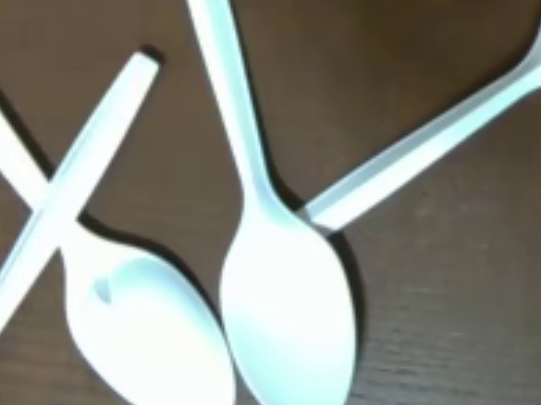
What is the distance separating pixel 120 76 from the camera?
281 millimetres

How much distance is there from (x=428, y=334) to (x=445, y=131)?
0.196 ft

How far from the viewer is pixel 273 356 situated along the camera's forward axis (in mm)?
268

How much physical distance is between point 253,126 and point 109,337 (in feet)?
0.242

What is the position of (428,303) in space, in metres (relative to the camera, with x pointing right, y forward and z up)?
(0.046, 0.262, -0.030)

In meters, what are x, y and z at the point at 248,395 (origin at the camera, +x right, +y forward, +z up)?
(-0.005, 0.275, -0.057)

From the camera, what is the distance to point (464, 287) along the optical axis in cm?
26.0

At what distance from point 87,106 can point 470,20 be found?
0.378 feet

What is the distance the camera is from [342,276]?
0.262m

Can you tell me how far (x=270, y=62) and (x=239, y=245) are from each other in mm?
54

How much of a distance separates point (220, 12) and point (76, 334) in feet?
0.335

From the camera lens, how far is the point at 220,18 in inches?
10.81

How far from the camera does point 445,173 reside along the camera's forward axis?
26.1cm

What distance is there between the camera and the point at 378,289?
0.872 ft

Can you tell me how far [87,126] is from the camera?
28.3cm

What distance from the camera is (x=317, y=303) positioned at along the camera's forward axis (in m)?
0.264

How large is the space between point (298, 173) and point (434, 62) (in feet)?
0.169

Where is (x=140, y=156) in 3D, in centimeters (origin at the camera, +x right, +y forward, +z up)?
(-3.6, 28.2, 1.3)

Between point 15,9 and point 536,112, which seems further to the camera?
point 15,9

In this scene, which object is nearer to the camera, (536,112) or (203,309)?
(536,112)
